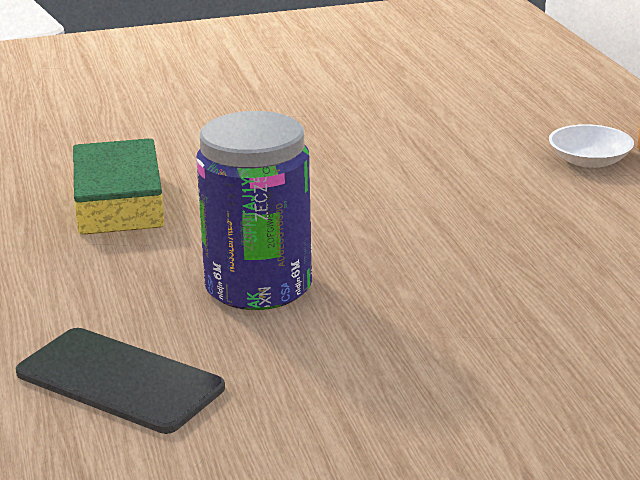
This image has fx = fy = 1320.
If I drew a straight line from the phone @ column 121, row 379 to the jar @ column 255, row 209, how long would it be? Use a full sentence.
Answer:
A straight line from the phone @ column 121, row 379 to the jar @ column 255, row 209 would be 6 in long.
Estimate the distance between the camera and the bowl @ column 591, row 145. Use a full sentence.
Answer:
From the viewpoint of this photo, the bowl @ column 591, row 145 is 50 in away.
Who's closer to the camera, point column 370, row 152 or the jar @ column 255, row 209? Use a full sentence.
Answer:
Between point column 370, row 152 and the jar @ column 255, row 209, the one closer to the camera is the jar @ column 255, row 209.
Tell me whether the sponge @ column 117, row 186 is closer to the camera than the phone @ column 121, row 379. Return a boolean.
Answer:
False
What's the z-distance of point column 194, row 140 from the camera? Use a full sentence.
Answer:
The distance from the camera to point column 194, row 140 comes out to 52 in.
Camera-wise, point column 609, row 27 or point column 108, row 183, which is closer? Use a full sentence.
Answer:
Weighing point column 609, row 27 against point column 108, row 183 for camera distance, the nearer is point column 108, row 183.
